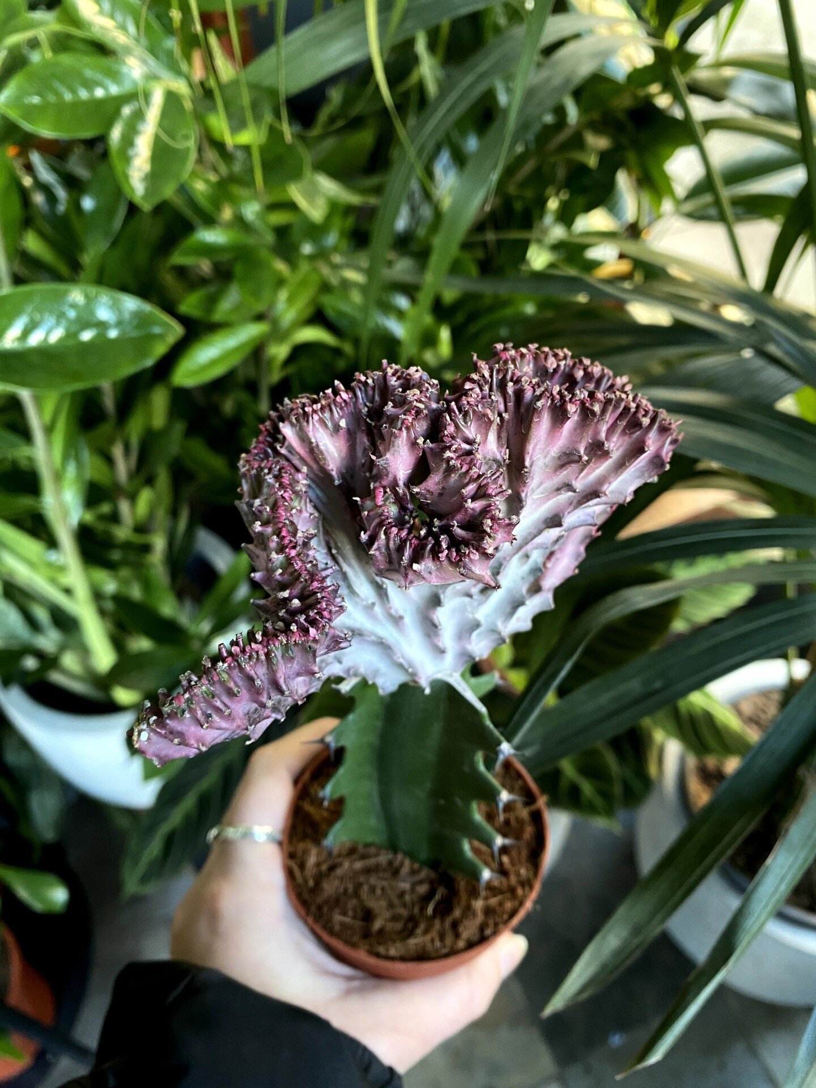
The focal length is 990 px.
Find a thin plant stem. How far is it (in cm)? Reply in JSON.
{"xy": [68, 542], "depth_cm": 42.3}
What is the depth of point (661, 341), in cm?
35.3
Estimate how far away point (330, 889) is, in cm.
33.5
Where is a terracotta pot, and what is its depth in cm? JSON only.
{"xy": [406, 965], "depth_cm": 31.2}
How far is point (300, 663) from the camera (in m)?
0.221
